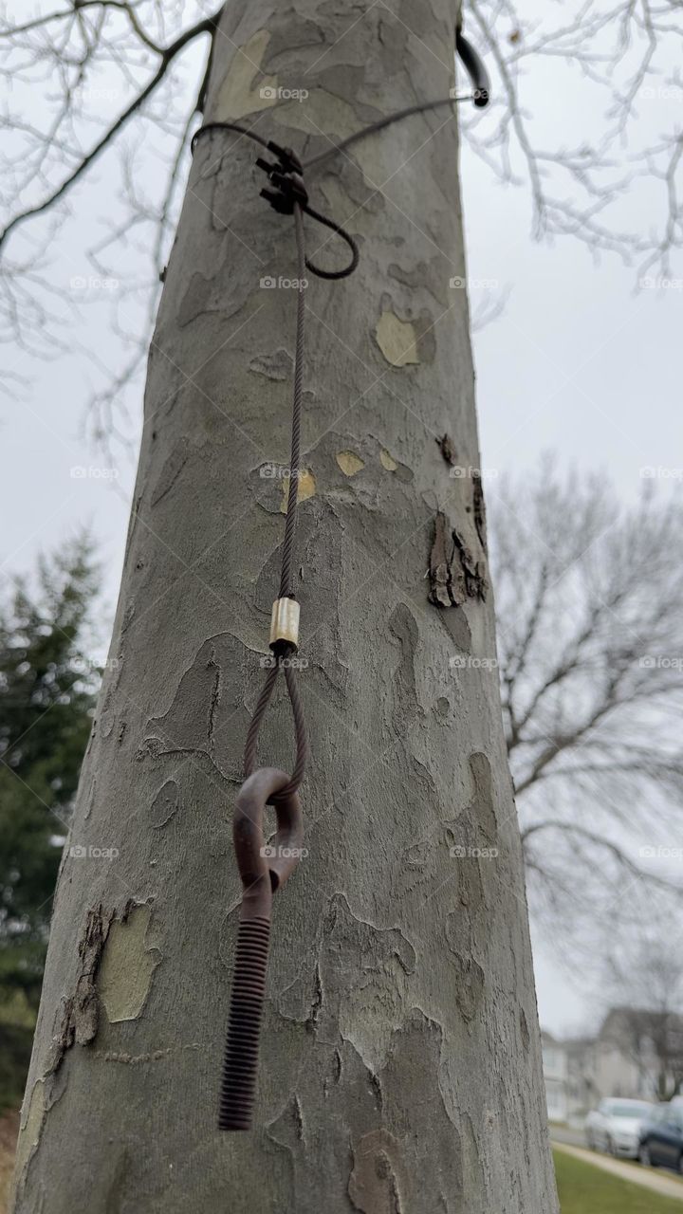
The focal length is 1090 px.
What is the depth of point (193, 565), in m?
0.493
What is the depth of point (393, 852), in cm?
43.1
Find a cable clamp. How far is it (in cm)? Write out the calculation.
Position in the image: (284, 180)
Endpoints: (271, 139), (290, 213)
Apparent size = √((290 − 271)² + (213 − 139)²) = 76 px
Physical size ≈ 4.0 cm
Depth = focal length × physical size / apparent size = 1090 × 4.0 / 76 = 57.4 cm
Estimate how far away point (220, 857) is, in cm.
42.0
